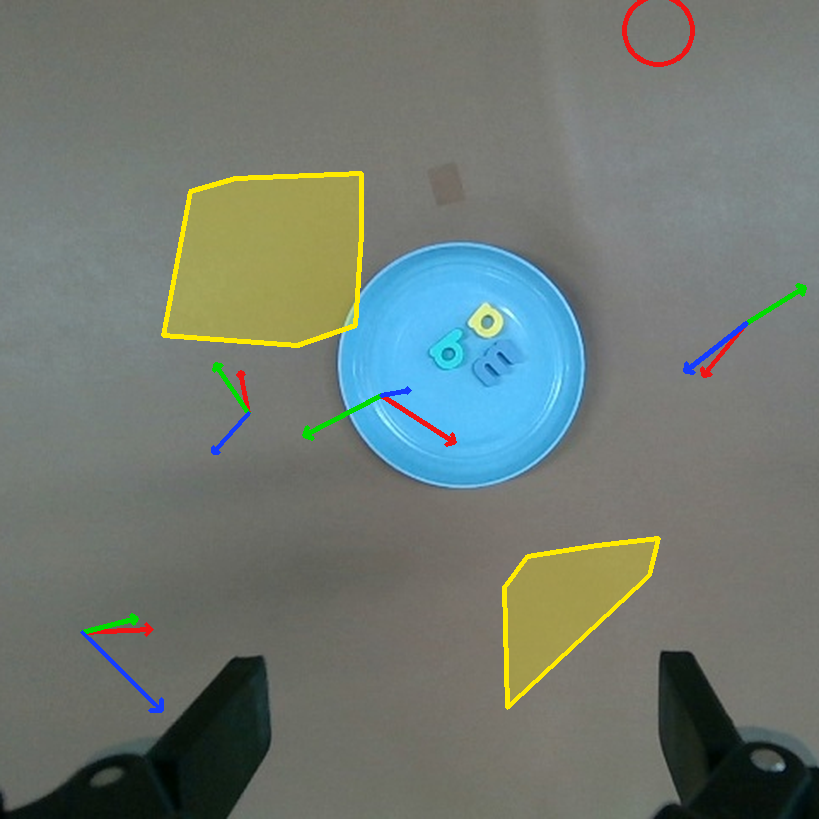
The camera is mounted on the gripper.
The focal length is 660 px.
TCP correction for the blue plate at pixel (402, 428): Left 80 millimetres / up 17 millimetres
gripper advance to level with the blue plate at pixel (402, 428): 395 millimetres
